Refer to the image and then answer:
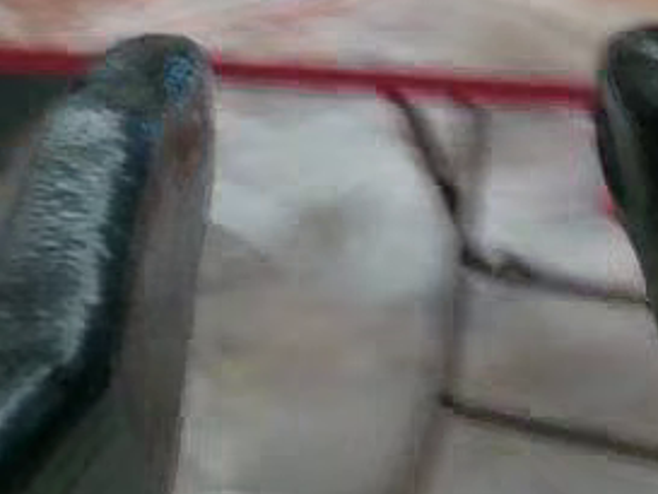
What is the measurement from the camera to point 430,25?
1.552 feet

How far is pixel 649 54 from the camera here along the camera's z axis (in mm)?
85

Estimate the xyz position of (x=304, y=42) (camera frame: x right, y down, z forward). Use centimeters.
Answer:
(-1.3, -10.2, 47.9)

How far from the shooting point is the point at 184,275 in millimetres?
75

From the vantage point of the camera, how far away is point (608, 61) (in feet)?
0.30

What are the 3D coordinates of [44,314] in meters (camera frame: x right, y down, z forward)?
(-0.016, 0.004, 0.057)

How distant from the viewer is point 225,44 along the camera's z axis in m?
0.49

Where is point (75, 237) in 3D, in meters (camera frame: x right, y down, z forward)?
(-0.016, -0.001, 0.060)

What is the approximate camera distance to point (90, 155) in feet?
0.22

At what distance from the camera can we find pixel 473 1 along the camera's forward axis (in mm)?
486

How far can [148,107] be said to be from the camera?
7.2cm

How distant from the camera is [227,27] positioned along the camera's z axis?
514 mm
